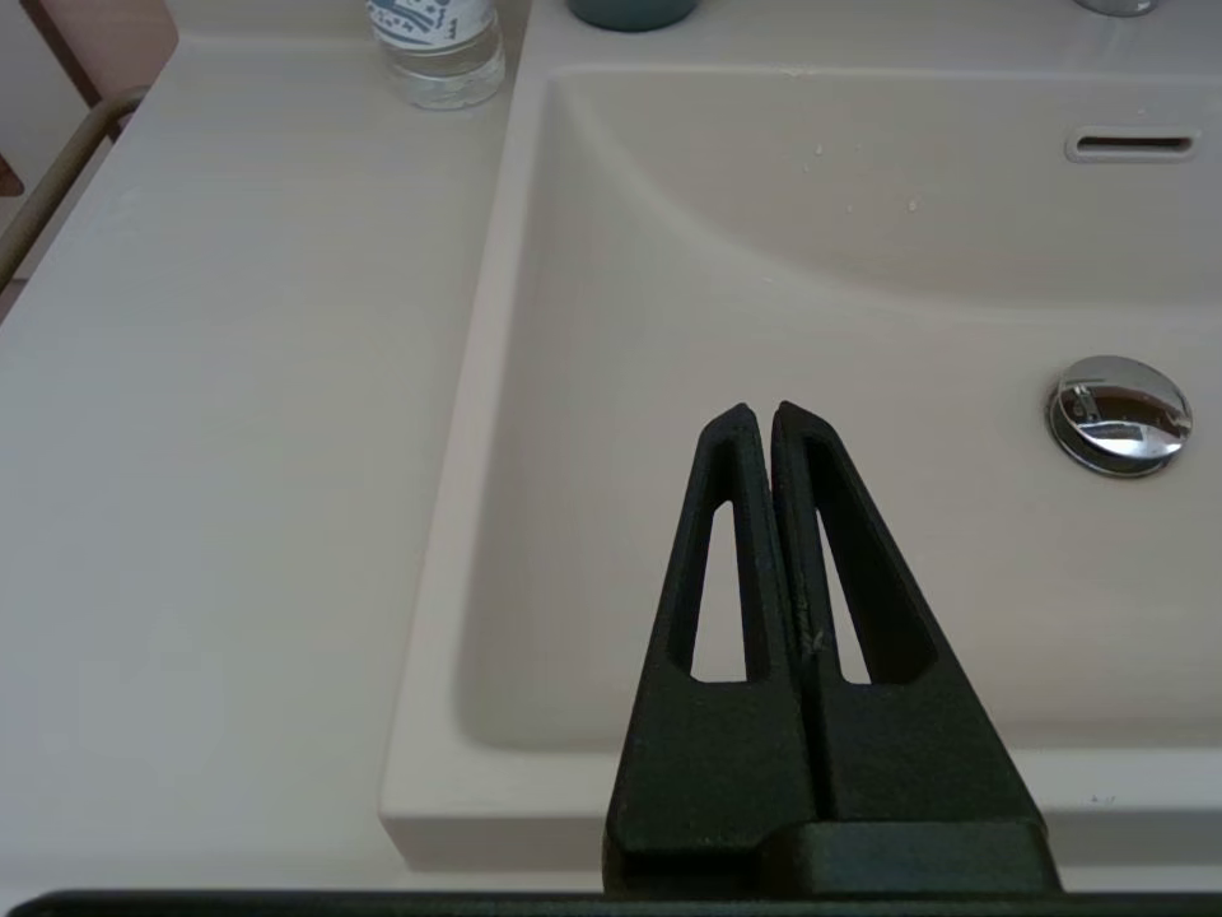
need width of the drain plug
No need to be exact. About 7 centimeters.
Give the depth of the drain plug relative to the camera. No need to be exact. About 42 centimeters.
